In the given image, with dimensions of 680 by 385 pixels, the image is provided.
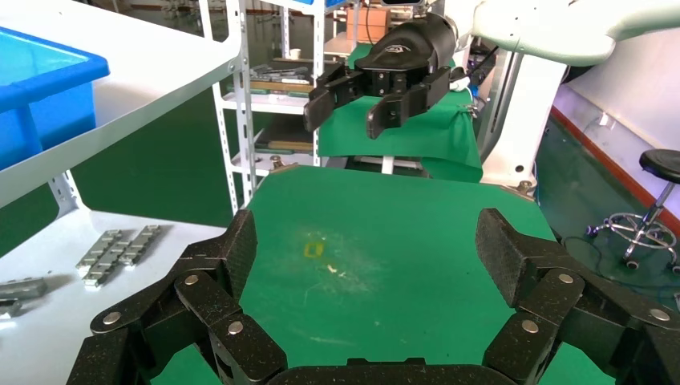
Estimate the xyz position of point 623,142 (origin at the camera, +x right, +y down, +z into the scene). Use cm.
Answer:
(213.7, -41.4, 261.3)

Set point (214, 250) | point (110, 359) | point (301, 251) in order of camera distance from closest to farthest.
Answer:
1. point (110, 359)
2. point (214, 250)
3. point (301, 251)

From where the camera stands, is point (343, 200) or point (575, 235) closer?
point (343, 200)

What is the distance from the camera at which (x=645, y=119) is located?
2.472 metres

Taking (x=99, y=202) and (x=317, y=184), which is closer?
(x=317, y=184)

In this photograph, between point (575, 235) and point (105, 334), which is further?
point (575, 235)

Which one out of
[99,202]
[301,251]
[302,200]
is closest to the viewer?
[301,251]

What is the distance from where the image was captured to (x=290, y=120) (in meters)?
2.007

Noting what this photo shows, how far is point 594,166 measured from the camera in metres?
2.779

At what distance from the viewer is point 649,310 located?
0.304 feet

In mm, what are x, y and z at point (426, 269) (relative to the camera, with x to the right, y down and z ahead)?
(138, 116, 562)

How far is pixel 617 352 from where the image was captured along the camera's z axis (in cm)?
9.8

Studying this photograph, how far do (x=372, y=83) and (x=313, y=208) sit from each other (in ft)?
1.179

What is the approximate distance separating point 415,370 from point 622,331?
6.5cm

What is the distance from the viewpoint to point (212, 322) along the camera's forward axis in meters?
0.090

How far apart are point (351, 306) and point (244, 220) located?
38.1cm

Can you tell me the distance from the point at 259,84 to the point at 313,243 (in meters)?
1.178

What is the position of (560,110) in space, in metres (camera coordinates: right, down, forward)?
(2.217, -0.874, 3.486)

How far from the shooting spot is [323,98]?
0.335 meters

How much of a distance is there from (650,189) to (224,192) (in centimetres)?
277.7

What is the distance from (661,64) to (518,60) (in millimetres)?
1632

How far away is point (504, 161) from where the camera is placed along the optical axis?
188.4 centimetres

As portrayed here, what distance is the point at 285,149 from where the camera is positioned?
172.0cm
